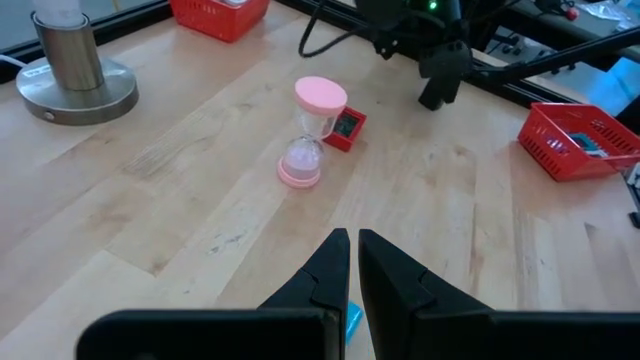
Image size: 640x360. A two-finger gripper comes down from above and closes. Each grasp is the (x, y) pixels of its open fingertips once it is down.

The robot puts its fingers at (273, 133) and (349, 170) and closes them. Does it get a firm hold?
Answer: No

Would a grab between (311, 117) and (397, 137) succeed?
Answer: No

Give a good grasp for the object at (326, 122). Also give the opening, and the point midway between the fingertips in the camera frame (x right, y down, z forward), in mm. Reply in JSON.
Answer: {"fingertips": [[278, 110], [349, 130]], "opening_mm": 65, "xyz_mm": [-8, -55, 285]}

